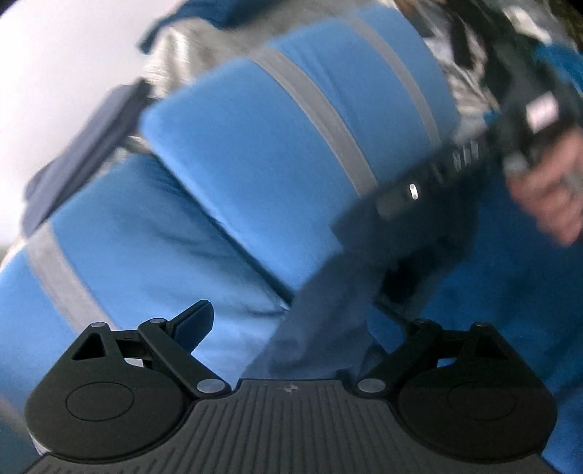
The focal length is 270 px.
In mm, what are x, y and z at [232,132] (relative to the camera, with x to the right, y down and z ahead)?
(-73, -135, 307)

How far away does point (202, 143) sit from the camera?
0.295 m

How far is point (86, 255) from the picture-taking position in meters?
0.240

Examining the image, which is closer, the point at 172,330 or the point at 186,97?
the point at 172,330

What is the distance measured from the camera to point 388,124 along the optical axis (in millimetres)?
387

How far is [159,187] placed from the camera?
1.000 feet

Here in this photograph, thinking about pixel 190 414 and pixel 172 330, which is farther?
pixel 172 330

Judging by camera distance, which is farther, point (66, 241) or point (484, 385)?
point (66, 241)

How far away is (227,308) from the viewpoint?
0.317 m

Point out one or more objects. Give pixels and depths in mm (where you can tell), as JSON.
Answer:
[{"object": "dark folded cloth", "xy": [91, 152], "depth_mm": 290}, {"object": "blue sofa seat", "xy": [492, 310]}, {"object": "dark navy fleece garment", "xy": [328, 310]}]

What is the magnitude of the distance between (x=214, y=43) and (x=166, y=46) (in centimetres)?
7.8

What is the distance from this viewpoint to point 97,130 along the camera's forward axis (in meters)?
0.283

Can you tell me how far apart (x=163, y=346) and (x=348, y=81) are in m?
0.416

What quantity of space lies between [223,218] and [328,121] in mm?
195

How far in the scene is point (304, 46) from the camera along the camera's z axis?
0.332m

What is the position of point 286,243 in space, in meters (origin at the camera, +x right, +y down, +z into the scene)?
(-0.007, -0.001, 0.340)

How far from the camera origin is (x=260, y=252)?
0.344m

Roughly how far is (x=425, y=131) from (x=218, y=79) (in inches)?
14.03
